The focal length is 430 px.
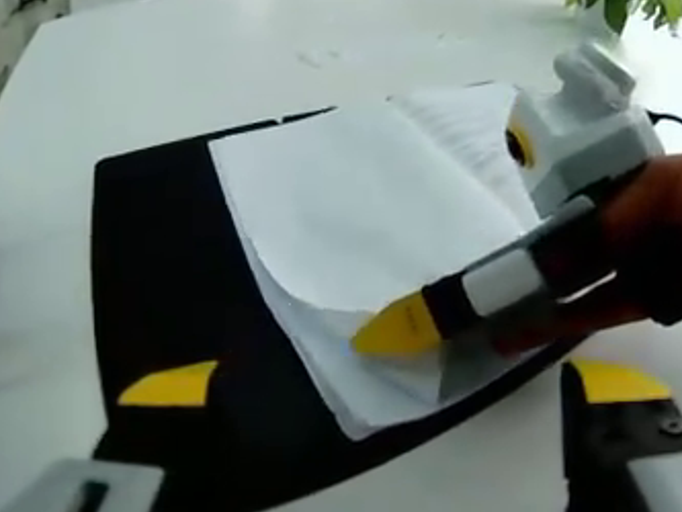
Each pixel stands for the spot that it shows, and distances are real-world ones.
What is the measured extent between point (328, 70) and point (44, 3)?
5455mm

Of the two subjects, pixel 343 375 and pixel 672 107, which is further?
pixel 672 107

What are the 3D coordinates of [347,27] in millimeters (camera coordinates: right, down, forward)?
(3, -366, 628)

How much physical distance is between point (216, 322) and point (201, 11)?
0.697 m

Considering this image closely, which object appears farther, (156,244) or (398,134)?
(398,134)

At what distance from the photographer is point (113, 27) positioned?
0.645m

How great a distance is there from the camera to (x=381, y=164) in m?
0.351

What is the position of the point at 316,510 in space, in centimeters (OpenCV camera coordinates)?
(-1.5, 12.1, 17.7)

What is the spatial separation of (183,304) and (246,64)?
0.372m

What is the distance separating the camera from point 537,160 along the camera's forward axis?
0.194 m

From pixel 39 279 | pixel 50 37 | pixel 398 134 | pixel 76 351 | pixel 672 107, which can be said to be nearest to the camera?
pixel 76 351

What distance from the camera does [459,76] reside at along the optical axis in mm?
501

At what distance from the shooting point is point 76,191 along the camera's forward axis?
1.064ft

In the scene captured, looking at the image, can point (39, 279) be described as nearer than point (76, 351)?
No

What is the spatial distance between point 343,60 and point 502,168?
0.942 ft

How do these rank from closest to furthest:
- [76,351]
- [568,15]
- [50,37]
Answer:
[76,351] < [50,37] < [568,15]

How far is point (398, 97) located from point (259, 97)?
0.499 ft

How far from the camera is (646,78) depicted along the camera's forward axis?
571 millimetres

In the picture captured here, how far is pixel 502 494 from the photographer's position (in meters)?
0.178

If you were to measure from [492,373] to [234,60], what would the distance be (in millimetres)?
489

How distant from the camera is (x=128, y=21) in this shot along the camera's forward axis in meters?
0.672

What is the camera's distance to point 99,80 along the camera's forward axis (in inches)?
18.90

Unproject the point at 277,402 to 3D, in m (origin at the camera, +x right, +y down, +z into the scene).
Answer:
(-0.034, 0.077, 0.215)
